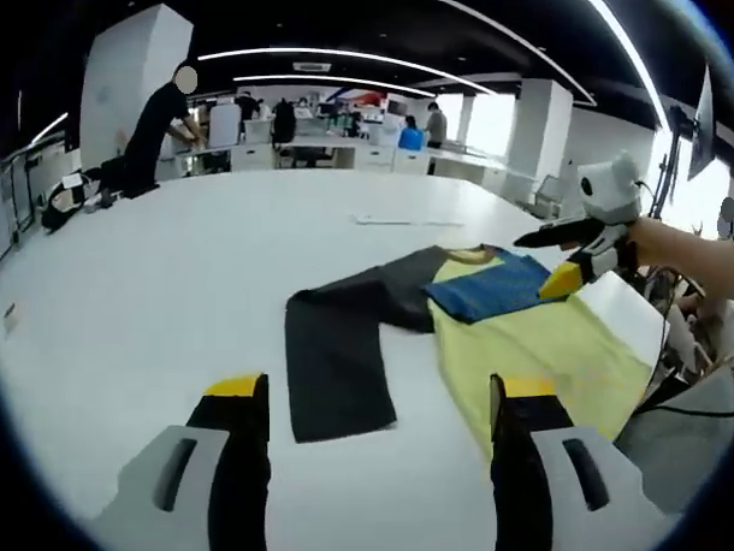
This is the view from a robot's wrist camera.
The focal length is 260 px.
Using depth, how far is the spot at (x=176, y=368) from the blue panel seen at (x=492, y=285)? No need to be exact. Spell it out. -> Four hundred forty-seven millimetres.
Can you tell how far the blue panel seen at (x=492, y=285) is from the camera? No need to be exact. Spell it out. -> Three hundred seventy-six millimetres.
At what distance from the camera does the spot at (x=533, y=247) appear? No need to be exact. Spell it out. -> Three hundred five millimetres.
